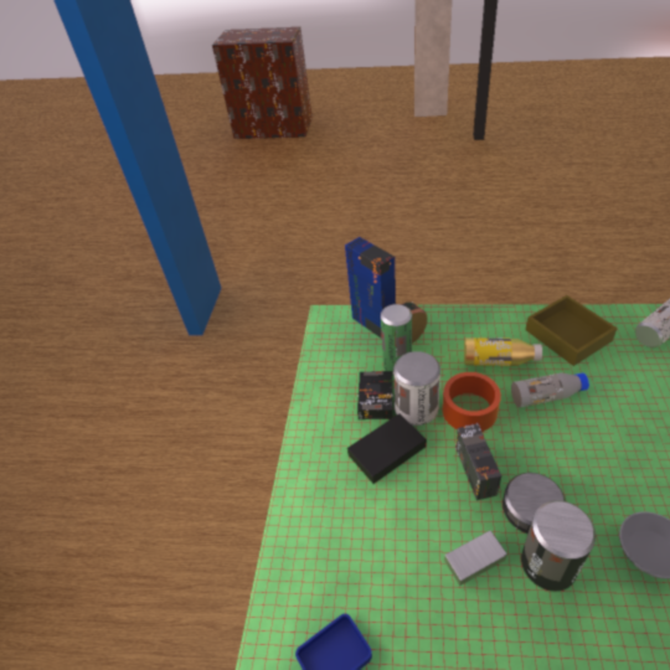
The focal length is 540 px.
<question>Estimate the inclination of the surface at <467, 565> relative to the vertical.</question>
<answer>90°</answer>
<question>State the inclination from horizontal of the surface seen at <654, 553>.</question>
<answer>0°</answer>
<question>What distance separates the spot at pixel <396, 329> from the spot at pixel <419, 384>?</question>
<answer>116 millimeters</answer>
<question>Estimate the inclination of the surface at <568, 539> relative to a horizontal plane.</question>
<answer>0°</answer>
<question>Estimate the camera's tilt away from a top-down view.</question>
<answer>46°</answer>
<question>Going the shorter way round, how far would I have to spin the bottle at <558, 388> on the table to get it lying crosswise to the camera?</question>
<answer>9°</answer>
